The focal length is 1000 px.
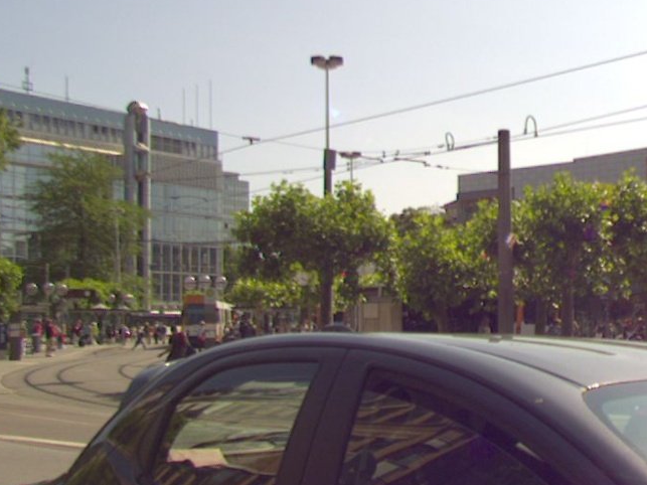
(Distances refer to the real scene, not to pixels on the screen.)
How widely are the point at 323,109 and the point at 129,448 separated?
94.7ft

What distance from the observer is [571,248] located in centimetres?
2214

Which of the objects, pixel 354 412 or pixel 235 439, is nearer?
pixel 235 439

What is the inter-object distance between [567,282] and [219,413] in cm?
838

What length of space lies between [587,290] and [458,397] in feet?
12.2

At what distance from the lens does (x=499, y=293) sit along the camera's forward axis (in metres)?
26.1

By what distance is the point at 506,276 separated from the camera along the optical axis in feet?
75.4

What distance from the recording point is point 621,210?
22698 millimetres

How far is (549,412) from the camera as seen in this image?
60.5ft

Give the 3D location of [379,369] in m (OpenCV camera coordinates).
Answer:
(1.74, 3.77, 30.87)

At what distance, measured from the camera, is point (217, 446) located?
1331cm

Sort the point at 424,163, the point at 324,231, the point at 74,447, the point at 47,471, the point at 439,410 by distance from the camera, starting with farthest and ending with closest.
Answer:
the point at 324,231 → the point at 424,163 → the point at 439,410 → the point at 74,447 → the point at 47,471

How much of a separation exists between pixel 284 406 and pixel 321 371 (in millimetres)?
13225

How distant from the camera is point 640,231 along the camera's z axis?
2277 cm

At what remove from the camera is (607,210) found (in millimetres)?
21850

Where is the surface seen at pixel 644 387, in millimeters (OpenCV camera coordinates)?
(7891, 3472, 23770)

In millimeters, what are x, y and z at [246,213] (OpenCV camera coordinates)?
(-2115, -801, 30596)

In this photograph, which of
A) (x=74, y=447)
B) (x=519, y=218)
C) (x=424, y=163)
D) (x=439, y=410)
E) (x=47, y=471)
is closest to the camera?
(x=47, y=471)

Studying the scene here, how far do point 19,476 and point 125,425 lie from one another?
648 cm

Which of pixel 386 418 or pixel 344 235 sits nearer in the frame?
pixel 386 418

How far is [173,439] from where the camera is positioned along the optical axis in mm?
14597

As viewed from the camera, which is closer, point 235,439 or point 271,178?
point 235,439

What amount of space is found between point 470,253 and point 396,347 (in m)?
5.13
